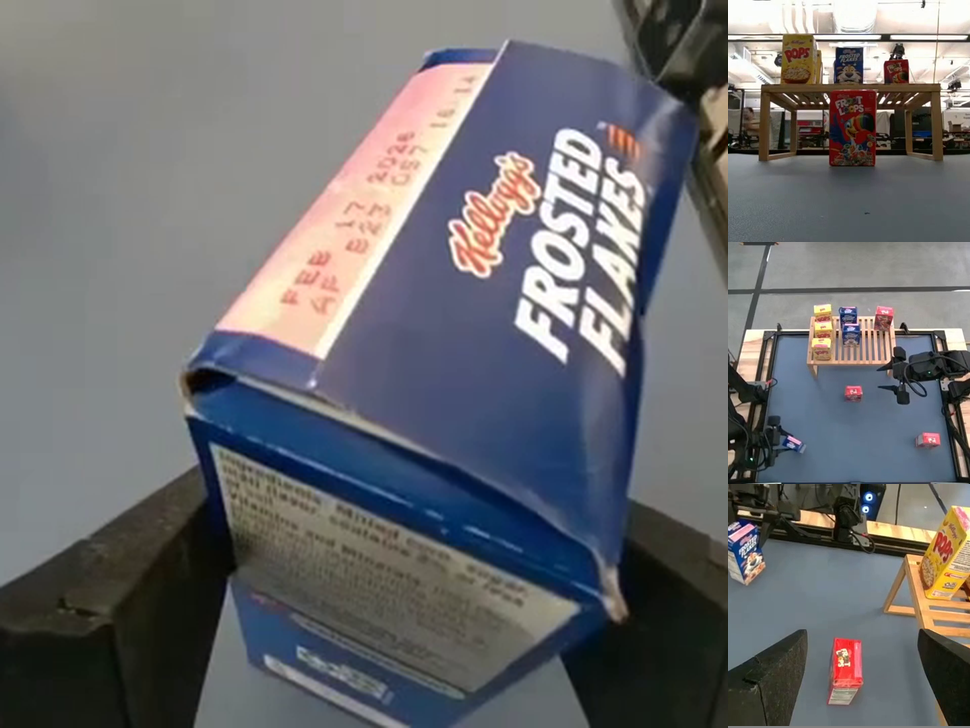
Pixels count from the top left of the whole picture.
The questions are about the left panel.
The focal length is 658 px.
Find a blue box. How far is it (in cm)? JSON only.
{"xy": [453, 344], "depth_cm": 7.0}
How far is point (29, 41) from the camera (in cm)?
33.5
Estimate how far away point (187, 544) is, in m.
0.078
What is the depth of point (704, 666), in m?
0.061
